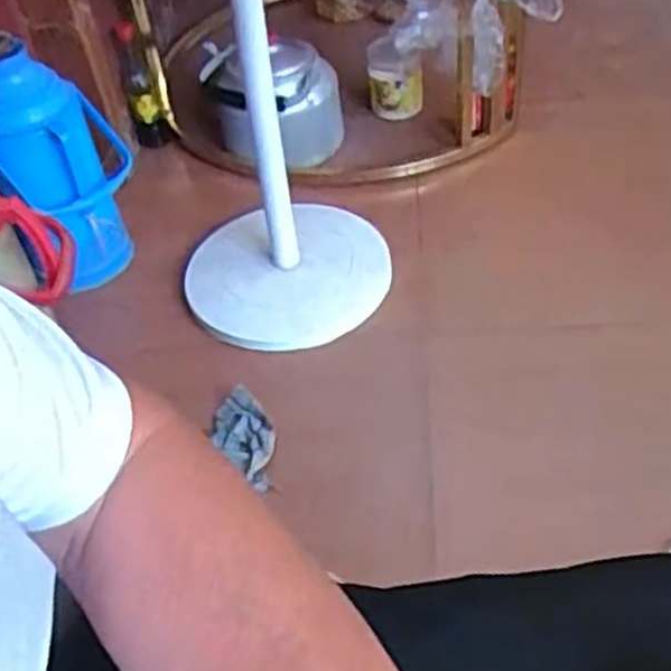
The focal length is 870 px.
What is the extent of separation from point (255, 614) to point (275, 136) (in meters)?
0.840

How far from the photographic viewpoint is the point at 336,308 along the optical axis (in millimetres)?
1187

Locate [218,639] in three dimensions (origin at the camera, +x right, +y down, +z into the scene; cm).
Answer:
(-4.3, 11.3, 33.2)

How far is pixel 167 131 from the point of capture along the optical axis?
1.504 m

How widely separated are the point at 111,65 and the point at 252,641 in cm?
115.5

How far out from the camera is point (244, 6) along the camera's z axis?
0.943m

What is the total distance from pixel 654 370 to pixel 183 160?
33.23 inches

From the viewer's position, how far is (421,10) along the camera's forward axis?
126.3 centimetres

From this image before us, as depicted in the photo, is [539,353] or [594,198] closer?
[539,353]

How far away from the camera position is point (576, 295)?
3.906ft

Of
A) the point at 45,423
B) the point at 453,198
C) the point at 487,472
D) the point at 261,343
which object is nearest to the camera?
the point at 45,423

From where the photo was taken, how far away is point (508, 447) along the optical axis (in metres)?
1.057

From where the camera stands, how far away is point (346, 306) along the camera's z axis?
46.69 inches

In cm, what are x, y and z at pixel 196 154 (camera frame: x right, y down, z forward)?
(-23.6, -30.9, 147.1)

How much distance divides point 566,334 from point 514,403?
5.26 inches

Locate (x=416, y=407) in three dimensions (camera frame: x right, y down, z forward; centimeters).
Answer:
(10.5, 9.3, 112.9)

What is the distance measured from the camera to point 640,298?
117.2 cm

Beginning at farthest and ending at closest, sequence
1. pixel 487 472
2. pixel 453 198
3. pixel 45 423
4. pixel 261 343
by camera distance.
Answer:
1. pixel 453 198
2. pixel 261 343
3. pixel 487 472
4. pixel 45 423

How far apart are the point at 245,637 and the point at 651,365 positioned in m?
0.901

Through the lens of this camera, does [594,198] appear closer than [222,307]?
No

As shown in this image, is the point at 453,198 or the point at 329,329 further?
the point at 453,198

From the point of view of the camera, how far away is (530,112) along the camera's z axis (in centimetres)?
149.7

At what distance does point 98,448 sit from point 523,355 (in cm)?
85.6
